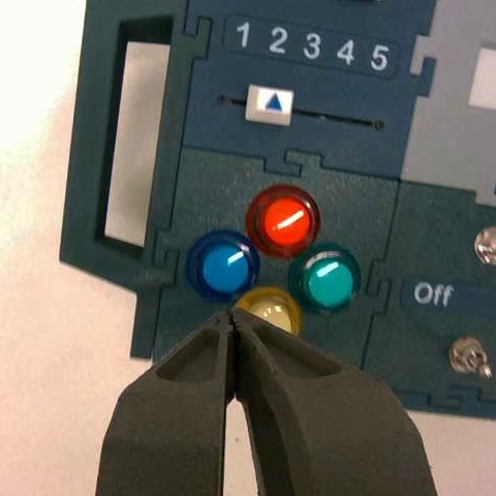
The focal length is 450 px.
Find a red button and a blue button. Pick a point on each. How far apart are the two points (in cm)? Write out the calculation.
Red button: at (282, 219), depth ~ 19.4 cm
Blue button: at (222, 267), depth ~ 19.5 cm
Gap in the image plane ~ 3.3 cm
Depth gap = 19.5 - 19.4 = 0.1 cm
Distance = sqrt(gap in the image plane**2 + depth gap**2) = sqrt(3.3**2 + 0.1**2) = 3.3 cm
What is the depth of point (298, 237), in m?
0.195
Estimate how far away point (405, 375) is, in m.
0.215
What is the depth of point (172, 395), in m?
0.081
